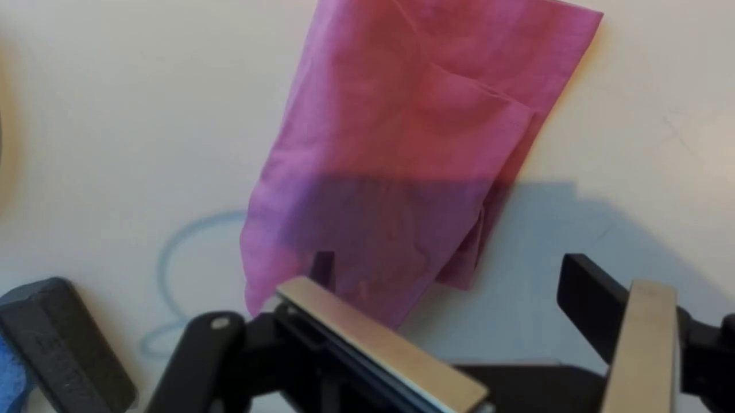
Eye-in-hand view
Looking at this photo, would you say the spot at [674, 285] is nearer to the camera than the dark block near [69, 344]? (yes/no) Yes
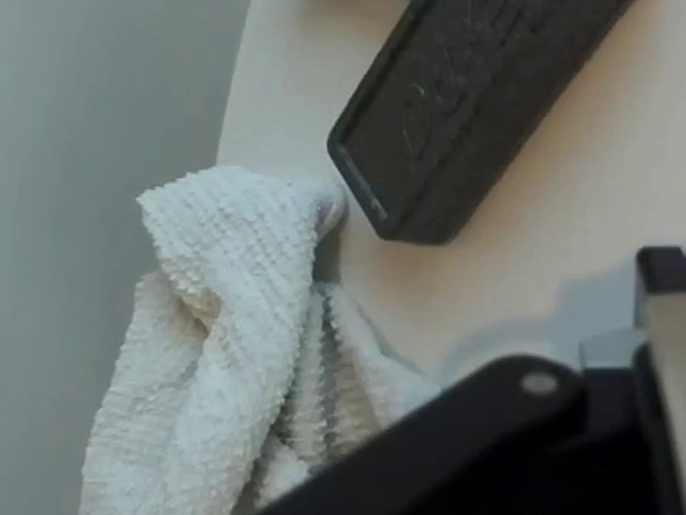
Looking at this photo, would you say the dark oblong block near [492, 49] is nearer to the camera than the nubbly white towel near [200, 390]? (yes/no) Yes
